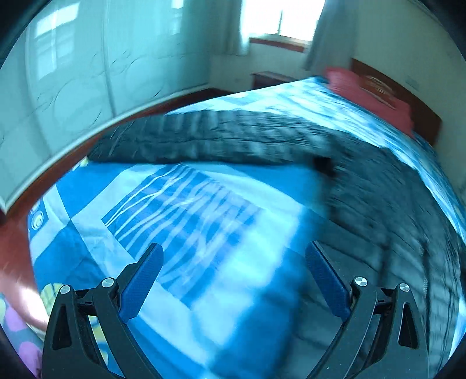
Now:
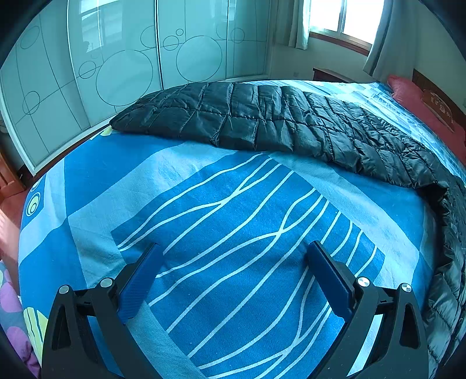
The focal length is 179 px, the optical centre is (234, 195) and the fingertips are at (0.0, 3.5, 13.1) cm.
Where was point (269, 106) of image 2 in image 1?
[186, 131]
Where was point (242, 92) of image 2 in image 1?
[170, 123]
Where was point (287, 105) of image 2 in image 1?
[200, 127]
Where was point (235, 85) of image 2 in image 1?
[166, 118]
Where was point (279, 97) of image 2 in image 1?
[195, 122]
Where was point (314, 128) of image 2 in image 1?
[215, 140]
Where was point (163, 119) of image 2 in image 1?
[121, 150]
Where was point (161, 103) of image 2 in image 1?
[118, 139]
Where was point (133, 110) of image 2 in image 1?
[101, 145]
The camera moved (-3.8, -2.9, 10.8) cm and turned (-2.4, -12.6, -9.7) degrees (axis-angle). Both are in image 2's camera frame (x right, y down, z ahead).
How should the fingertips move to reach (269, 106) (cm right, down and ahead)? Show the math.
Match in image 1: (186, 131)
Lens distortion: too large to triangulate
Depth by eye ≈ 18.9 cm
Right of the camera ≈ 4.0 cm
Down from the camera ≈ -10.4 cm
From the fingertips = (right, down, depth) - fingertips = (4.0, -10.4, 18.9) - (0.0, 3.5, 13.1) = (4.0, -13.9, 5.8) cm
Between the fingers? no
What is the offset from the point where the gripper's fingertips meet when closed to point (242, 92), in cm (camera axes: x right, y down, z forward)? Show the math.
Match in image 1: (170, 123)
Lens distortion: too large to triangulate
Depth by eye ≈ 21.2 cm
Right of the camera ≈ 1.0 cm
Down from the camera ≈ -13.9 cm
From the fingertips = (right, down, depth) - fingertips = (1.0, -13.9, 21.2) - (0.0, 3.5, 13.1) = (1.0, -17.4, 8.1) cm
Between the fingers? no
